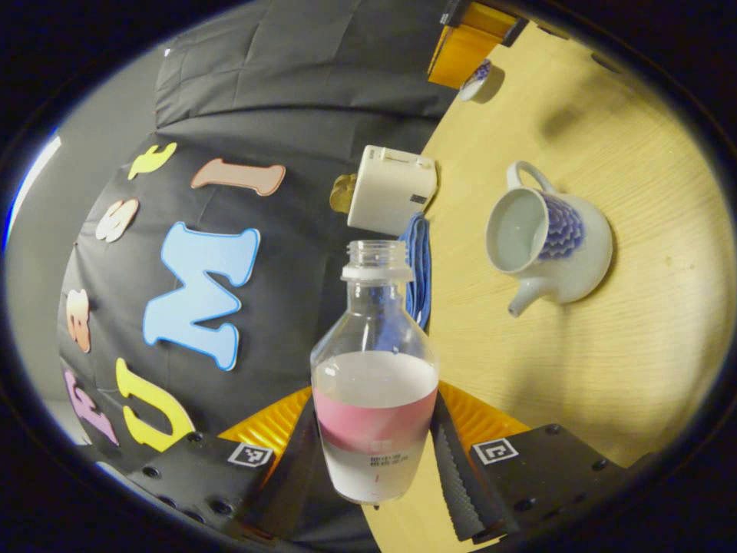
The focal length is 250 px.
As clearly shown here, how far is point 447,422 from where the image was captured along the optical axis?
89 mm

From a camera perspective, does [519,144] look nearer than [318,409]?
No

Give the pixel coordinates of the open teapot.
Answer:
(550, 245)

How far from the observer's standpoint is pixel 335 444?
9.2cm

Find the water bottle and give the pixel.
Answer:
(375, 384)

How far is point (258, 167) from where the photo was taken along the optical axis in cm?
66.5

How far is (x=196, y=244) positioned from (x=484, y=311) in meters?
0.680

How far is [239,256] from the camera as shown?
0.554m

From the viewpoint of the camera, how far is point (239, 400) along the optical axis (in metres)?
0.446

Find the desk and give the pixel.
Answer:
[605,369]

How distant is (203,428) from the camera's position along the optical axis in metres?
0.393

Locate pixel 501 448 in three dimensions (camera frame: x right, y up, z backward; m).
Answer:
(0.047, -0.068, -0.055)

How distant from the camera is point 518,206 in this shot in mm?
130

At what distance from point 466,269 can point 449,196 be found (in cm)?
19.3

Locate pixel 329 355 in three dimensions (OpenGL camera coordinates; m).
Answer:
(-0.016, -0.037, -0.097)

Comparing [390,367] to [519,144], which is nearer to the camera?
[390,367]

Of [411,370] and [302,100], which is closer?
[411,370]

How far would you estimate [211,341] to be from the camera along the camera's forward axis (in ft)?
1.562

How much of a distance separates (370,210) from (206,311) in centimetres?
47.8

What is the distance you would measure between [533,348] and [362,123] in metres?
0.899
